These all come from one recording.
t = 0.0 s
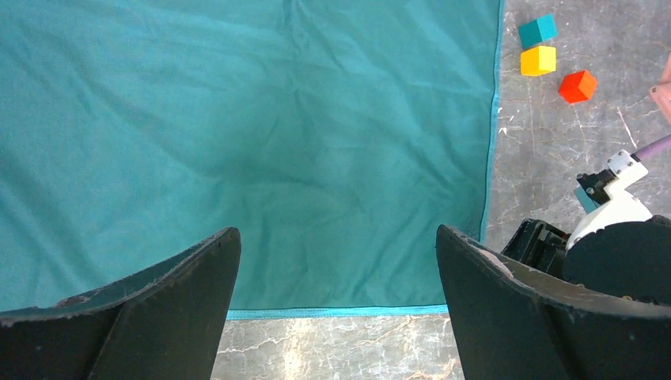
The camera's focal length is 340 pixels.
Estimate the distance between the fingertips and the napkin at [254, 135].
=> Approximately 173 mm.
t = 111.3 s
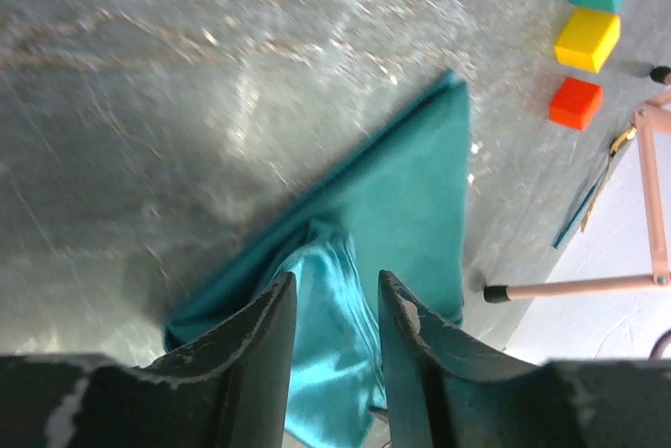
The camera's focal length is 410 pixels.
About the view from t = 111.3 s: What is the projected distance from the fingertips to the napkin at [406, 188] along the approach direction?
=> Roughly 59 mm.
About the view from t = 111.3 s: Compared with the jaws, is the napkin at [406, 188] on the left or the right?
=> Right for the napkin at [406, 188].
